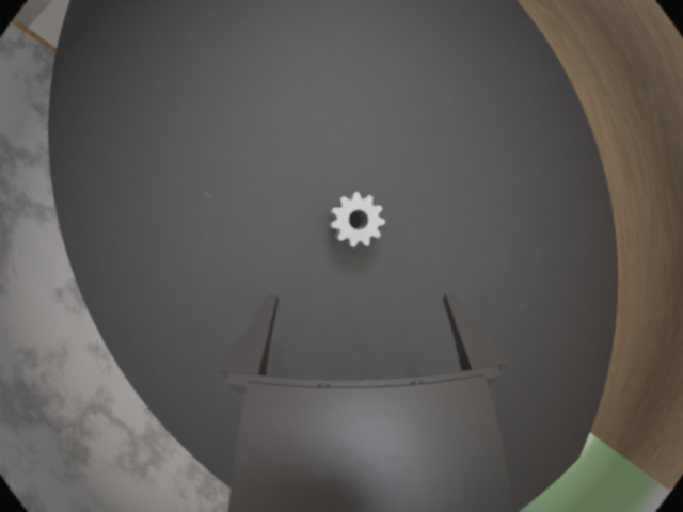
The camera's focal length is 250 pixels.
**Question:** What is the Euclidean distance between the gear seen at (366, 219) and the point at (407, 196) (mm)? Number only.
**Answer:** 42

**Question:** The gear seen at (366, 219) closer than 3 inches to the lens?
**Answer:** No

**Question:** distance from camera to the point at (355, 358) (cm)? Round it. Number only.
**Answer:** 18

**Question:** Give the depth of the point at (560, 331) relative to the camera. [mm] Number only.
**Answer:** 223

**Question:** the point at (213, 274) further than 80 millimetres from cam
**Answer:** Yes

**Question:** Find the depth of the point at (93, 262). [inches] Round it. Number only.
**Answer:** 6

